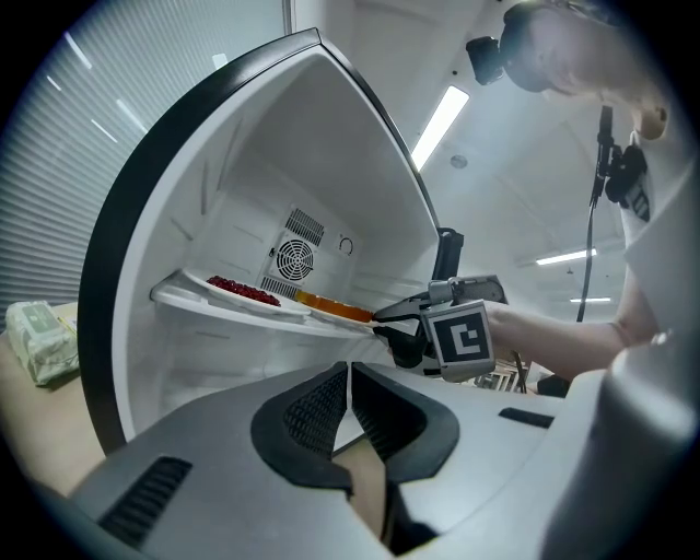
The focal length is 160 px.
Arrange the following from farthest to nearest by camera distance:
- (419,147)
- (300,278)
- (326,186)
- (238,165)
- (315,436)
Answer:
1. (419,147)
2. (300,278)
3. (326,186)
4. (238,165)
5. (315,436)

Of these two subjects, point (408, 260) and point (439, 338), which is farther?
point (408, 260)

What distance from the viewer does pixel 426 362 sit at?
200mm

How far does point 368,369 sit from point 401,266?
0.308 metres

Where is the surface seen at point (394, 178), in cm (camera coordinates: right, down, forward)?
(6.6, -15.5, 21.6)

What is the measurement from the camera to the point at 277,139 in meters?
0.176

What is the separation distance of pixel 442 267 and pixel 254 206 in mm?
388

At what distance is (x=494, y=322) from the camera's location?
147mm

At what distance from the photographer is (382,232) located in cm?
38.1

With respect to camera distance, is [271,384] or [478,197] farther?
[478,197]

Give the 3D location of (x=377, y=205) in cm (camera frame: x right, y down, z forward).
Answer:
(5.2, -14.7, 29.0)

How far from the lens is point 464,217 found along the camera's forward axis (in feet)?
5.244

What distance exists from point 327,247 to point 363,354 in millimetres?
261

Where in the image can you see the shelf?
(181, 299)

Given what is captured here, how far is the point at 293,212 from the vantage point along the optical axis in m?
0.304

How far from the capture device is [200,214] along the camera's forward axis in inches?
6.28

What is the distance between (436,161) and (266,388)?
277.0cm

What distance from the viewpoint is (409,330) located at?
0.318m
